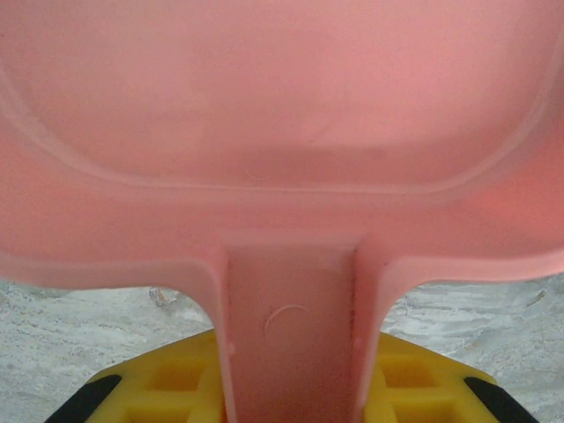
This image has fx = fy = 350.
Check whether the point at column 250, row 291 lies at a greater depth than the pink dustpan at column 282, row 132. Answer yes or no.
No.

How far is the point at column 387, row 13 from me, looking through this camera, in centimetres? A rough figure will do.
7 centimetres.

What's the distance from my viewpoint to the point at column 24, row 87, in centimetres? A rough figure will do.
7 centimetres.

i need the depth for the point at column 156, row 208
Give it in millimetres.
67 millimetres.

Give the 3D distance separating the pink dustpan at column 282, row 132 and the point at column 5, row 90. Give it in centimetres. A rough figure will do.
6 centimetres.

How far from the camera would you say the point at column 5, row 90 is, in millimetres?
71 millimetres.

